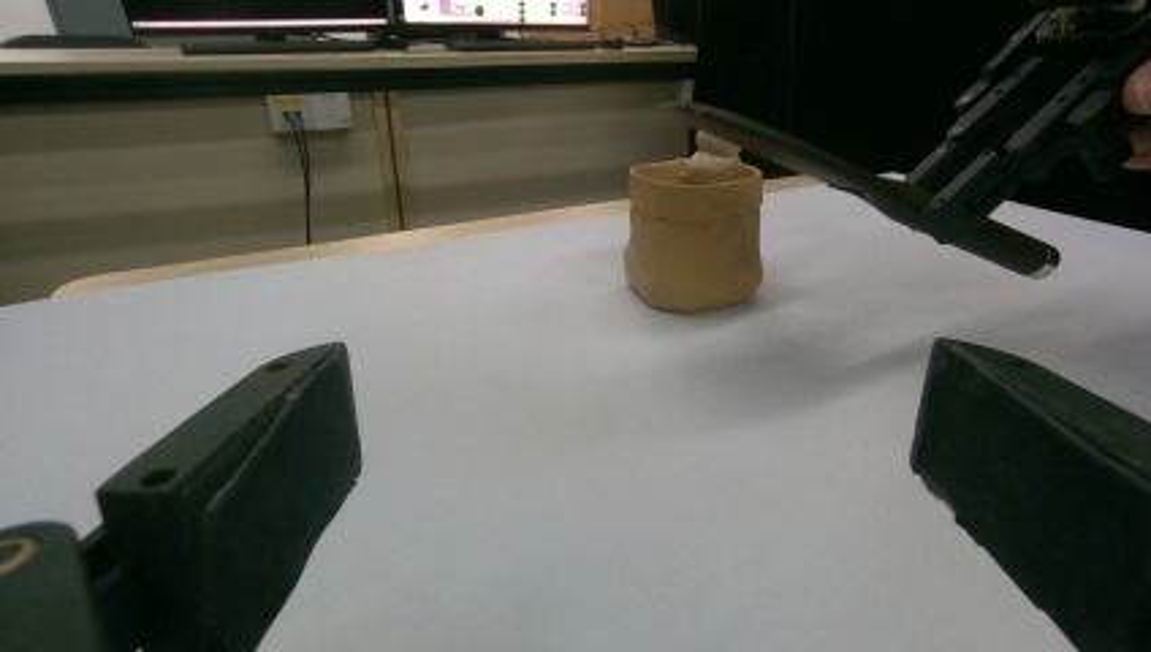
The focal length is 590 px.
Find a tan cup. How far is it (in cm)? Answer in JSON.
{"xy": [693, 264], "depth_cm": 33.4}
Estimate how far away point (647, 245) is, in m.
0.34
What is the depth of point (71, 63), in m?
1.09
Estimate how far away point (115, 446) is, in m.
0.24
